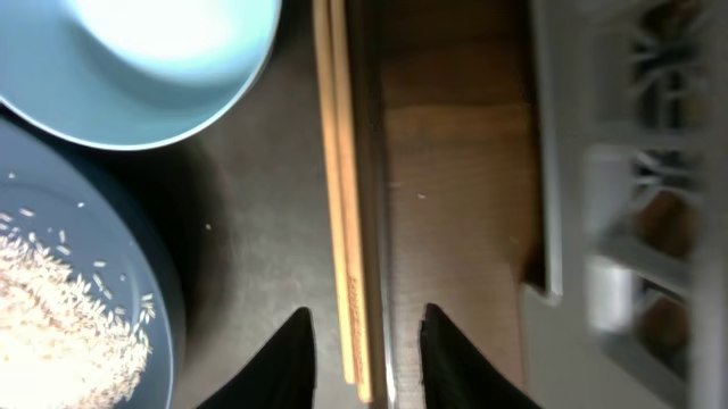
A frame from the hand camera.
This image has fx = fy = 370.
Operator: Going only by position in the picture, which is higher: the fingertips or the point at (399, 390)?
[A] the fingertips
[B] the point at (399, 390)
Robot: [A] the fingertips
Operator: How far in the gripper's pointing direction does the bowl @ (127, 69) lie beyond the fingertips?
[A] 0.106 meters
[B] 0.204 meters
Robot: [A] 0.106 meters
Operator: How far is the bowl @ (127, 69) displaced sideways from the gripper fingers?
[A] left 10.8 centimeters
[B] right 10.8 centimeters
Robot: [A] left 10.8 centimeters
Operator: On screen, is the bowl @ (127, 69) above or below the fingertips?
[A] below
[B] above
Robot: [B] above
